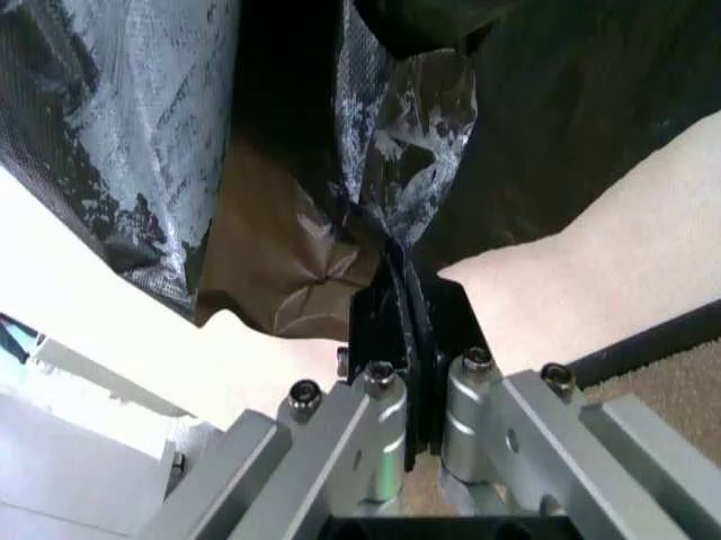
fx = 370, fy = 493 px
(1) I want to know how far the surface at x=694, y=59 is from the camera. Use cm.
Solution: 19.3 centimetres
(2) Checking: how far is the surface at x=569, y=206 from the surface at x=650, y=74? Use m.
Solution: 0.075 metres
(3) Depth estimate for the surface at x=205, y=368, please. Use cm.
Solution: 49.2 centimetres
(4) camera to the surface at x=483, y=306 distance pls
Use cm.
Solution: 40.6 centimetres
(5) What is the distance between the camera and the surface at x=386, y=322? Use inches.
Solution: 4.3 inches
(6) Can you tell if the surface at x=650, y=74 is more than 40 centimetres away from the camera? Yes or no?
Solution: no
